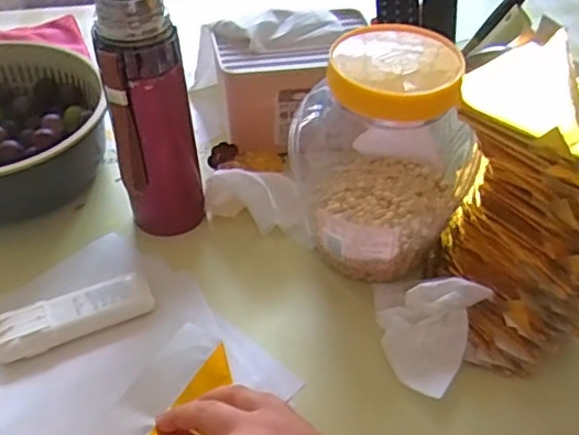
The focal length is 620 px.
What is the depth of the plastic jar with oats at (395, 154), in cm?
50.9
